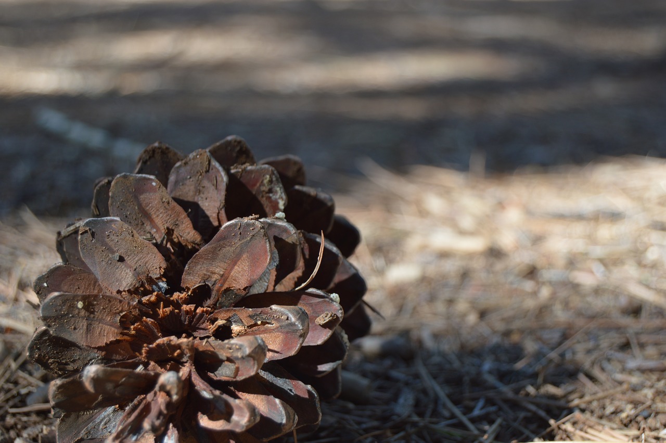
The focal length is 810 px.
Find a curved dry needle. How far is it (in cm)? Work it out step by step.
Pixel: (315, 267)
Endpoints: (299, 290), (323, 231)
Span in pixels = √((323 - 299)² + (290 - 231)²) = 64 px
Physical span ≈ 1.5 cm
Distance = focal length × physical span / span in pixels = 810 × 1.5 / 64 = 19.0 cm
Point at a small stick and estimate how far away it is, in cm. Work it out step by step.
Pixel: (443, 395)
Endpoints: (416, 358), (477, 433)
Span in pixels = √((477 - 416)² + (433 - 358)²) = 97 px
Physical span ≈ 2.9 cm
Distance = focal length × physical span / span in pixels = 810 × 2.9 / 97 = 24.2 cm
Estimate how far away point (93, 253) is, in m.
0.193
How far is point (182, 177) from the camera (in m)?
0.207
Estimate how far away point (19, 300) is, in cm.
26.3
